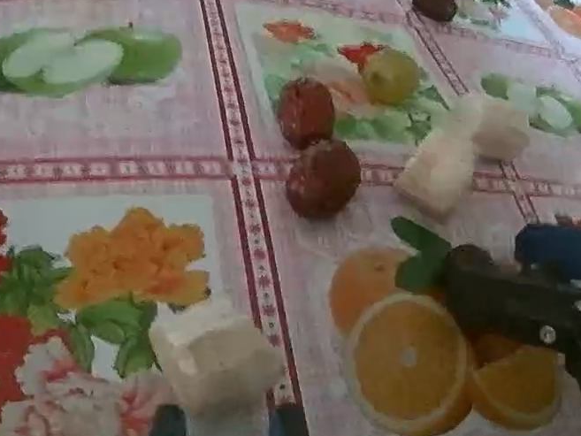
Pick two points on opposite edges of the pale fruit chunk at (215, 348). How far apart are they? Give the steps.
Actual span: about 2.7 cm
Edges: (200, 301), (234, 406)
Apparent span = sqrt((234 - 200)^2 + (406 - 301)^2) = 110 px
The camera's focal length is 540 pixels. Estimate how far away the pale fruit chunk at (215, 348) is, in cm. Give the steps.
Distance from the camera = focal length * actual span / apparent span = 540 * 2.7 / 110 = 13.3 cm
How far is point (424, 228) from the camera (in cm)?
18.3
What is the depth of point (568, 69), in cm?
28.0
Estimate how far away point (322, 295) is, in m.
0.161
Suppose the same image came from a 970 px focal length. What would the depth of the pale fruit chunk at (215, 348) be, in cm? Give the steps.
Distance from the camera = focal length * actual span / apparent span = 970 * 2.7 / 110 = 23.8 cm
